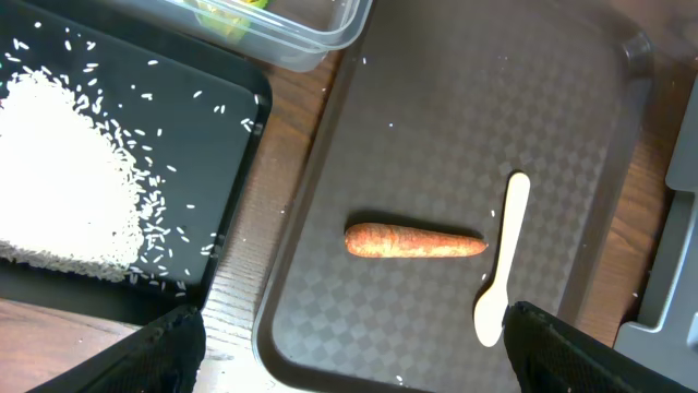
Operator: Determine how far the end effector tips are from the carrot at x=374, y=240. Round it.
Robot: 19 cm
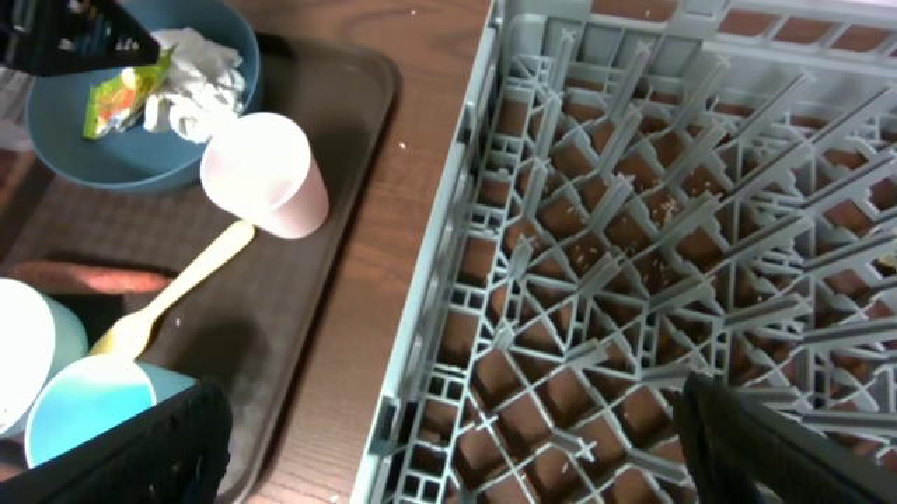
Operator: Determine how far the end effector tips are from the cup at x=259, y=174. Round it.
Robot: 30 cm
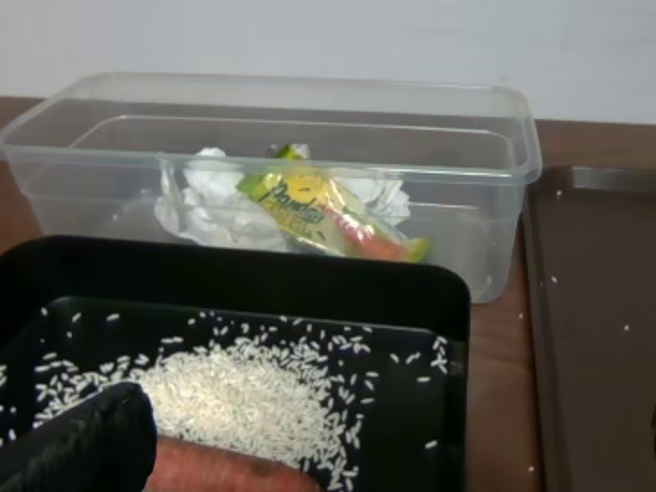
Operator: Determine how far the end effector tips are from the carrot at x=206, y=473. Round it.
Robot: 19 cm
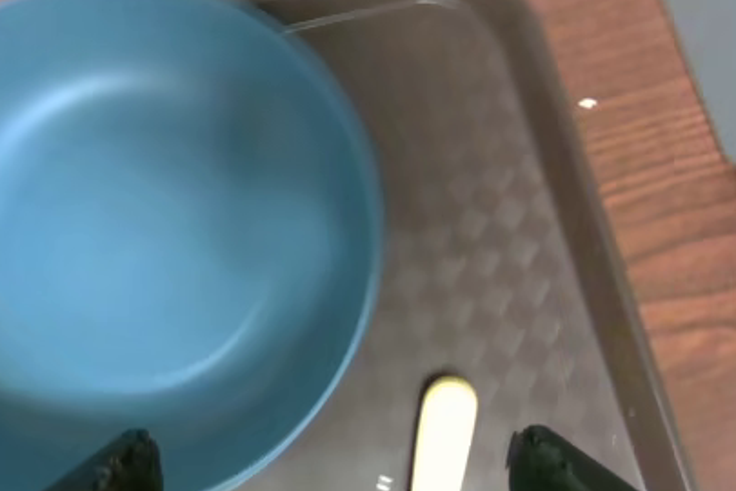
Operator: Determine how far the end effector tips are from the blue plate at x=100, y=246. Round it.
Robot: 20 cm
